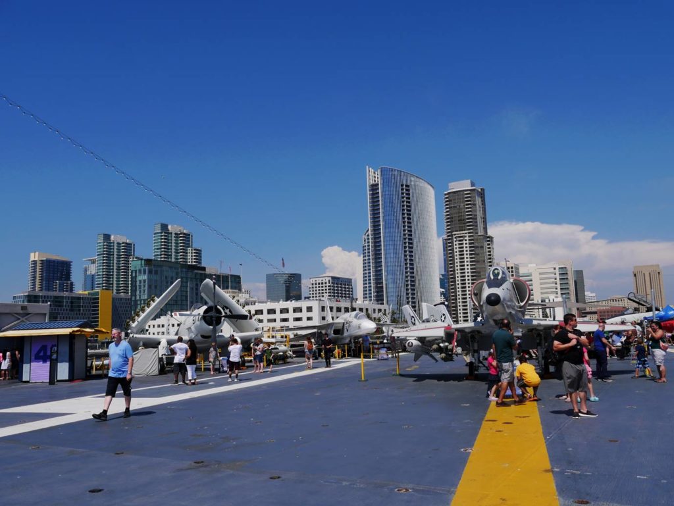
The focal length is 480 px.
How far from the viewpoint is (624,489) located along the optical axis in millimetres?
5145

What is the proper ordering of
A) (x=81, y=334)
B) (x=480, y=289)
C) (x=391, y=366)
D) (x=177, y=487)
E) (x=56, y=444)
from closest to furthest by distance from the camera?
(x=177, y=487) < (x=56, y=444) < (x=480, y=289) < (x=81, y=334) < (x=391, y=366)

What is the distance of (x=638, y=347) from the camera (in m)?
16.1

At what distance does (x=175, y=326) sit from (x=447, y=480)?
3083cm

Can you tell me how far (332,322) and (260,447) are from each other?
1419 inches

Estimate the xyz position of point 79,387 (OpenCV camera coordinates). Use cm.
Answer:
(-1097, 572, 2058)

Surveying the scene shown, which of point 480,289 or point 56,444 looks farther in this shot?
point 480,289

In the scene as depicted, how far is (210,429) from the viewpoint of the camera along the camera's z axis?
9.59 m

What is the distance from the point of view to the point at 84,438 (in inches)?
357

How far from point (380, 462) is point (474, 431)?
2660 millimetres

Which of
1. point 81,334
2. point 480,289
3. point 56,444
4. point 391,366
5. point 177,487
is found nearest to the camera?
point 177,487

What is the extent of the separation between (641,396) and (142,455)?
37.4 ft

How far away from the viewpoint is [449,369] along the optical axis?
23.5 metres

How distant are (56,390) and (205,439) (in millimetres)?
14079

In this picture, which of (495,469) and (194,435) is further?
(194,435)

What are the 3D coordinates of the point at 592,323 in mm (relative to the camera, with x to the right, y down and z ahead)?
(9954, 2748, 18859)

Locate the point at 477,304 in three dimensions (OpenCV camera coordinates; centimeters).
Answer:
(498, 184, 1712)

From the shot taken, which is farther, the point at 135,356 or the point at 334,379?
the point at 135,356

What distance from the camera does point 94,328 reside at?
23719 millimetres

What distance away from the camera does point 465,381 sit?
17.4 metres

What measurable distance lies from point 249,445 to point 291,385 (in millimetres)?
10477

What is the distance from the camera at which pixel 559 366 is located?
12.5m

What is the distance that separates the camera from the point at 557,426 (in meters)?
8.69
